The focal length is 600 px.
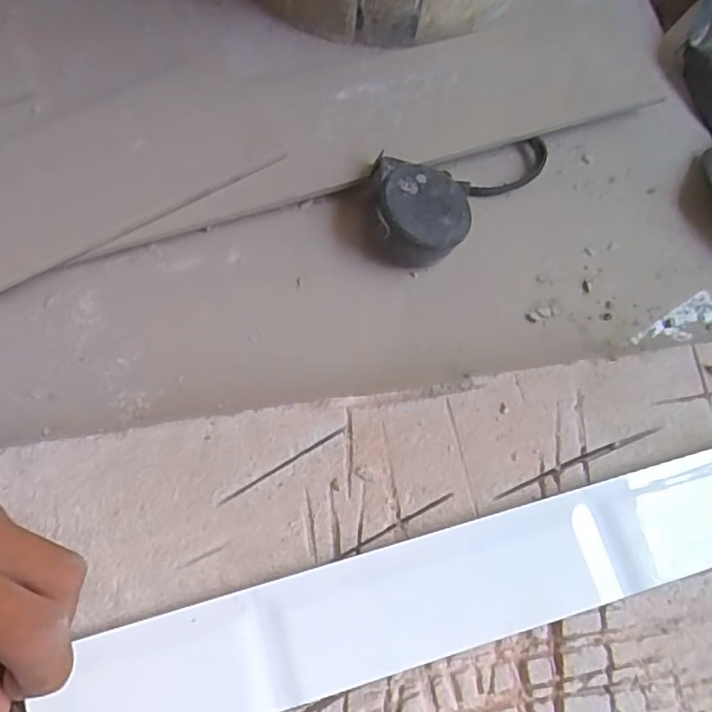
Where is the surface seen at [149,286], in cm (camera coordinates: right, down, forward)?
(-13.3, -4.5, 38.5)

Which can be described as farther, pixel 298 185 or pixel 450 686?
pixel 298 185

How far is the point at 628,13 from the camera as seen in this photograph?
0.44 metres

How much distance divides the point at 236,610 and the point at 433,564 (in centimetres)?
8.6

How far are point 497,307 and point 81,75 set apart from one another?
0.33m

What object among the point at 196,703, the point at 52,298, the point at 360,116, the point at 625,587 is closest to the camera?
the point at 196,703

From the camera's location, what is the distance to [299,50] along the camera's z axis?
44.0 cm

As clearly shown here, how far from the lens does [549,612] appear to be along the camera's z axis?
0.26m

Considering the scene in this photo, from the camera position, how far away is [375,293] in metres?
0.39

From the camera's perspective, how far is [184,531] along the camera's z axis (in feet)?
0.88

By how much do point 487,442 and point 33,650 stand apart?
201mm

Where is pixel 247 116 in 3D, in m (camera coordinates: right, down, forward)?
(-0.073, -0.161, 0.402)

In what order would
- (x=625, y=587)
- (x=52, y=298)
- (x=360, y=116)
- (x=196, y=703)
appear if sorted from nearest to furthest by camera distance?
(x=196, y=703) < (x=625, y=587) < (x=52, y=298) < (x=360, y=116)

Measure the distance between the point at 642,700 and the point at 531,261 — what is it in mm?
258

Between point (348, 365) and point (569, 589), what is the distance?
18.1 cm

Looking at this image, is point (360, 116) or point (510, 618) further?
point (360, 116)

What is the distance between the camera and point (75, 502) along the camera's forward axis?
0.27m

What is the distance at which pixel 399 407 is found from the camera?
0.967 ft

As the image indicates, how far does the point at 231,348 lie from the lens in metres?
0.38

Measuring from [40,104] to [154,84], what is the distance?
78 mm

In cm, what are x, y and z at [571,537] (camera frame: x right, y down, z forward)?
(9.7, 8.2, 27.0)

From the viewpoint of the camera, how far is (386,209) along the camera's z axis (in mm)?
363
